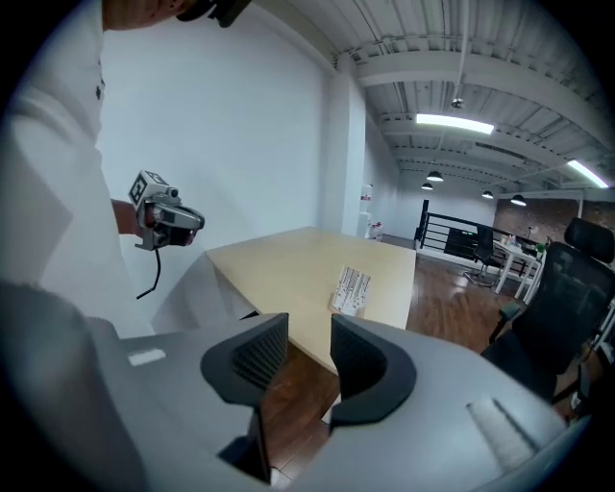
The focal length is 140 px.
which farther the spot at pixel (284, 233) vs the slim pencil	no slim pencil visible
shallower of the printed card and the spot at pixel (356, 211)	the printed card
